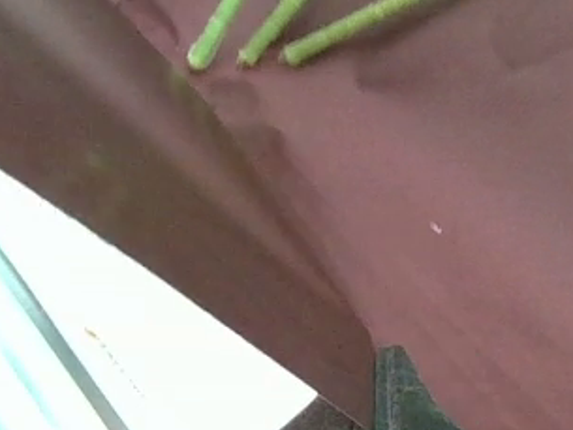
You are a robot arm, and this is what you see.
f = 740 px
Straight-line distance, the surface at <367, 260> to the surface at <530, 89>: 78 millimeters.
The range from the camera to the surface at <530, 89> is 237 millimeters.
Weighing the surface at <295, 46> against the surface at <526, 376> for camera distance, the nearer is the surface at <526, 376>.
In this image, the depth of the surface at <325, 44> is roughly 269 millimeters.
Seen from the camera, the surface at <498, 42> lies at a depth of 244 millimeters.
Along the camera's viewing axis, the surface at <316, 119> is 267 millimeters out.
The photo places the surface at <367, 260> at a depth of 246 millimeters.
